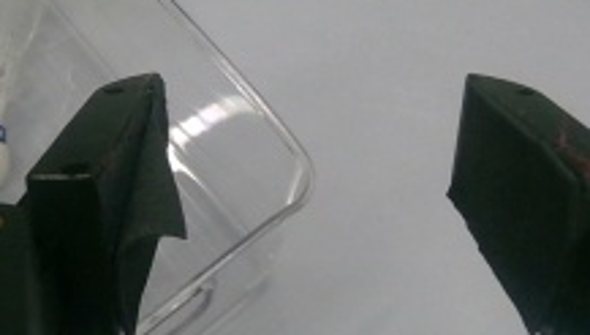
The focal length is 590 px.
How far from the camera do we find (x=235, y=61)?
258mm

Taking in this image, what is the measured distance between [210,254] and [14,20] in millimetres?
107

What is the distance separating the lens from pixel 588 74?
0.29 m

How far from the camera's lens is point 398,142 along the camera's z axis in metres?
0.25

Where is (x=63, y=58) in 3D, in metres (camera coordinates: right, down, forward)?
(-0.096, -0.045, 0.243)

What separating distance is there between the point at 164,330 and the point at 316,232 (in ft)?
0.22

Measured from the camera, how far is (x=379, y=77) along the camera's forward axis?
267mm

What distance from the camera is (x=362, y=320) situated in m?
0.22

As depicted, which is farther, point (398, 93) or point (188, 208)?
point (398, 93)

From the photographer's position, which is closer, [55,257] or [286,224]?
[55,257]

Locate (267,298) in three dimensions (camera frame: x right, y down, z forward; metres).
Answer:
(-0.010, 0.047, 0.215)

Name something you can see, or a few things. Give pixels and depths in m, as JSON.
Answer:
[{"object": "tray", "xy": [251, 123], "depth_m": 0.245}]

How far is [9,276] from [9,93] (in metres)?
0.15

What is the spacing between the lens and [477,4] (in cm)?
29.7

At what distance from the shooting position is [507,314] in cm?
22.9

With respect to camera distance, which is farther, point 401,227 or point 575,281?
point 401,227

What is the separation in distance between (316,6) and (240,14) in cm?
3.7

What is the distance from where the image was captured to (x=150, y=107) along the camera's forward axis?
0.10 m
